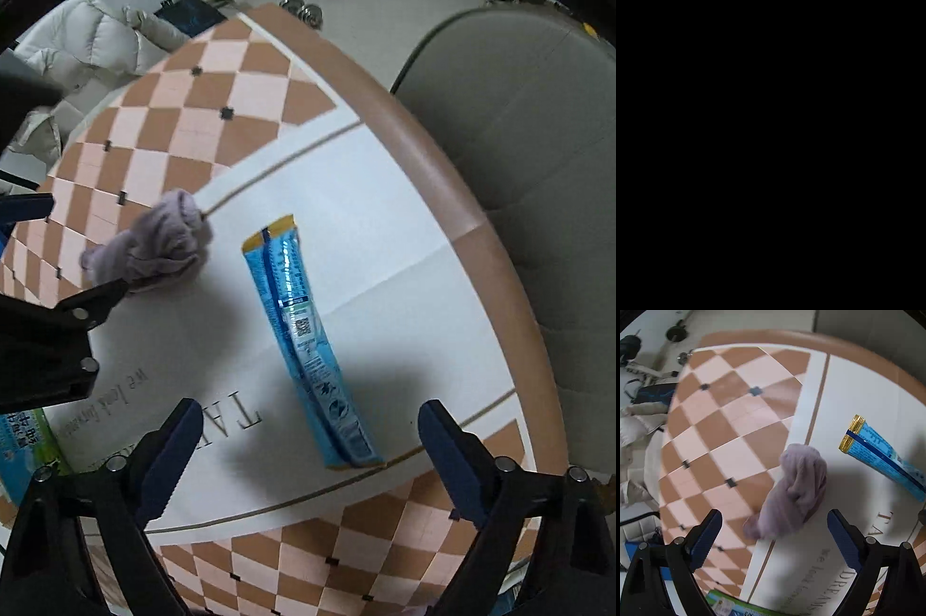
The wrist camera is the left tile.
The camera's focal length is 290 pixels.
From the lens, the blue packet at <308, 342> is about 16.9 cm away.
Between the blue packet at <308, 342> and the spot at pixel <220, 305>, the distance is 6.9 cm.
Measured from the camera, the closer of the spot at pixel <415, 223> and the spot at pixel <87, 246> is the spot at pixel <415, 223>.
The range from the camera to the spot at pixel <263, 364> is 19.1 cm.
